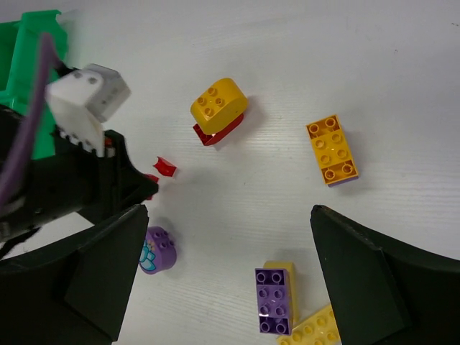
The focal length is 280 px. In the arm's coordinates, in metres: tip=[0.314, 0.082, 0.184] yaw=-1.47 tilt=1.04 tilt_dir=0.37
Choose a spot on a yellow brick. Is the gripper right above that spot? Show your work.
Yellow brick: pixel (223, 103)
Where the gripper would land: (298, 208)
Gap right in the picture ≈ -0.064 m
Gap up in the picture ≈ 0.110 m
Picture right, in the arm's axes = (cos(yaw), sin(yaw)) = (cos(-1.47), sin(-1.47)) = (0.101, -0.995)
Picture up, in the arm's axes = (-sin(yaw), cos(yaw)) = (0.995, 0.101)
Move = gap right × picture right + gap up × picture up = -0.064 × (0.101, -0.995) + 0.110 × (0.995, 0.101) = (0.103, 0.075) m
Target = tip + move = (0.314, 0.082) + (0.103, 0.075) = (0.417, 0.157) m
Distance to move = √(0.103² + 0.075²) = 0.127 m
Lined up (within 0.02 m)? 0.127 ≥ 0.02, so no
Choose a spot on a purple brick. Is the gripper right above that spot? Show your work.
Purple brick: pixel (274, 302)
Where the gripper would land: (298, 208)
Gap right in the picture ≈ -0.018 m
Gap up in the picture ≈ -0.092 m
Picture right, in the arm's axes = (cos(yaw), sin(yaw)) = (cos(-1.47), sin(-1.47)) = (0.101, -0.995)
Picture up, in the arm's axes = (-sin(yaw), cos(yaw)) = (0.995, 0.101)
Move = gap right × picture right + gap up × picture up = -0.018 × (0.101, -0.995) + (-0.092) × (0.995, 0.101) = (-0.093, 0.009) m
Target = tip + move = (0.314, 0.082) + (-0.093, 0.009) = (0.221, 0.091) m
Distance to move = √((-0.093)² + 0.009²) = 0.093 m
Lined up (within 0.02 m)? 0.093 ≥ 0.02, so no
